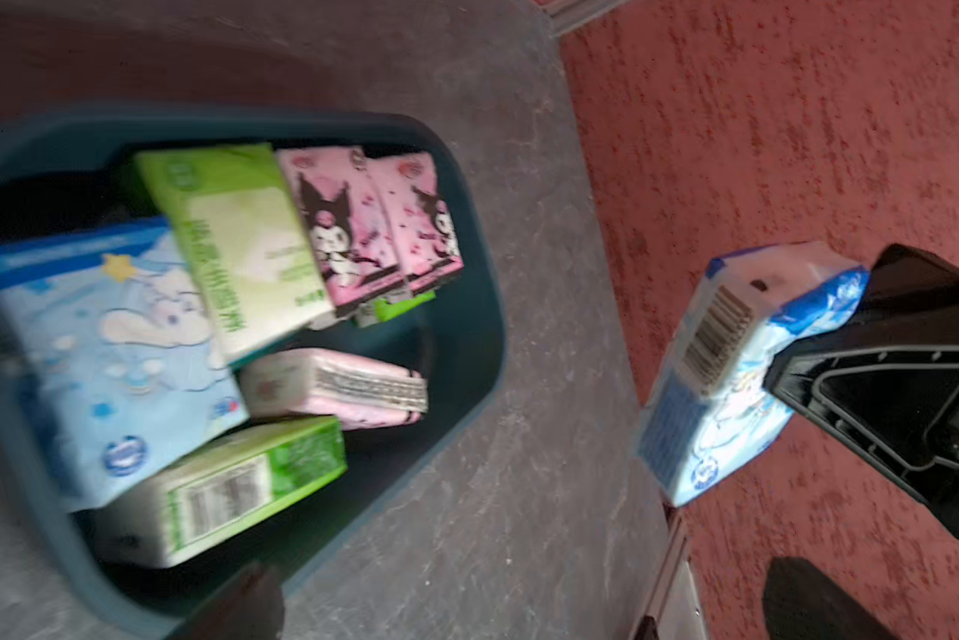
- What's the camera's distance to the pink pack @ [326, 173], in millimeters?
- 237 millimeters
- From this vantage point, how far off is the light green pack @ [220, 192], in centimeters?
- 19.3 centimeters
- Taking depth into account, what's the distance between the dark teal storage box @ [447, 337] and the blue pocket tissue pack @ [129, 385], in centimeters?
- 21.3 centimeters
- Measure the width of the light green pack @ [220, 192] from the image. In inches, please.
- 1.8 inches
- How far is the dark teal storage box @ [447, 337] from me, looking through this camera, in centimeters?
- 35.5 centimeters
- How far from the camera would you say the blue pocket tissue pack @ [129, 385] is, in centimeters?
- 15.3 centimeters
